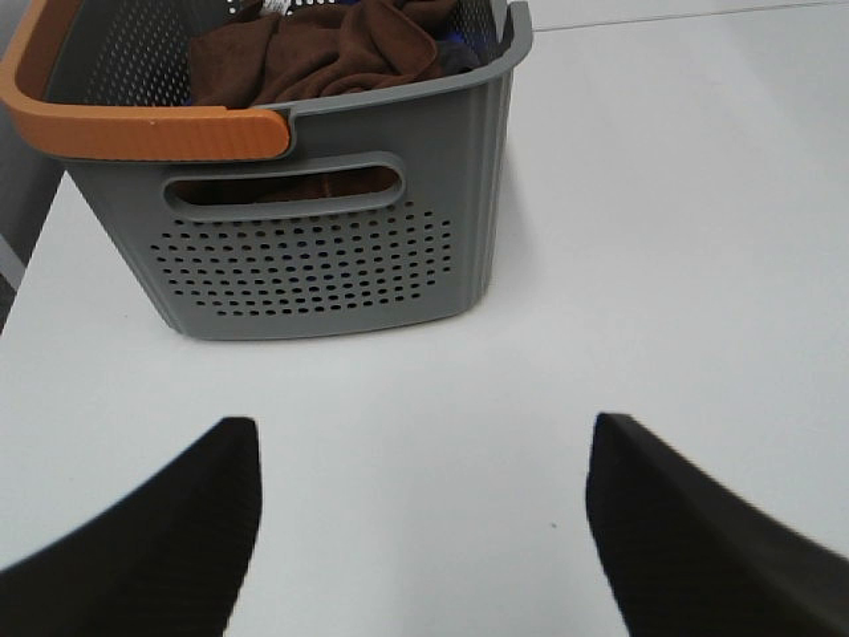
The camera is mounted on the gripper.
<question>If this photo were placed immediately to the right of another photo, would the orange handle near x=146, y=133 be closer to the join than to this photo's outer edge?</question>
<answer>Yes.</answer>
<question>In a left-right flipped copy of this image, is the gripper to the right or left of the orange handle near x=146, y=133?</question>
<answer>Left.</answer>
